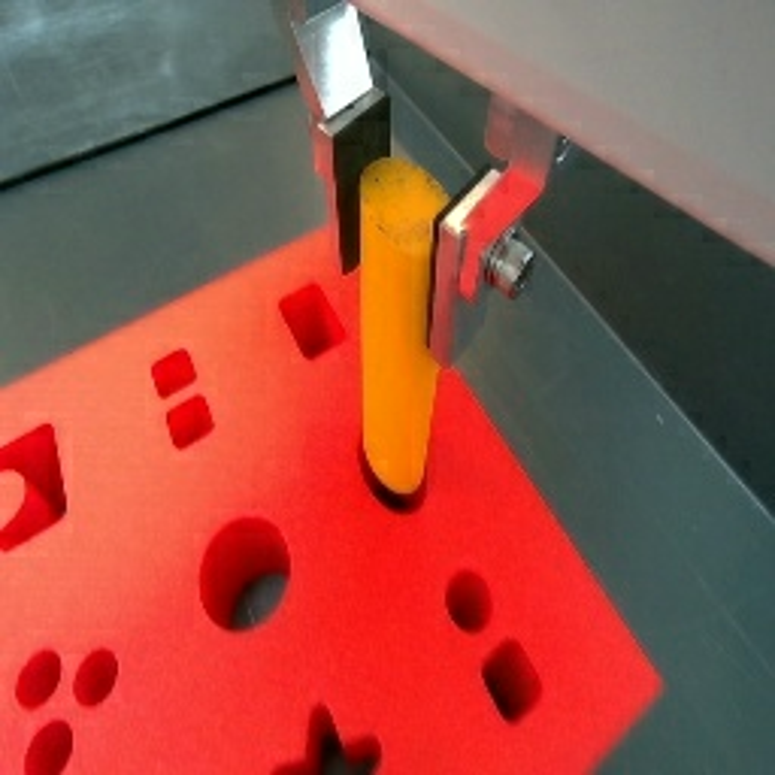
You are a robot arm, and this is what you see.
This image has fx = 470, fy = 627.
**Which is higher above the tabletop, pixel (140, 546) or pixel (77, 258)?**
It's pixel (140, 546).

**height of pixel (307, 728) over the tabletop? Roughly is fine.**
It's 51 millimetres up.

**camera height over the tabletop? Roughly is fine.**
The camera is at 234 millimetres.

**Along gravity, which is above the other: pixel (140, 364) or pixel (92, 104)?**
It's pixel (140, 364).

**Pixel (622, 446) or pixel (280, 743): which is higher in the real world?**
It's pixel (280, 743).

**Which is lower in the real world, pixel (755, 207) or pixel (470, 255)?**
It's pixel (470, 255).

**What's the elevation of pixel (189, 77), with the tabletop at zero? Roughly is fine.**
It's 19 millimetres up.

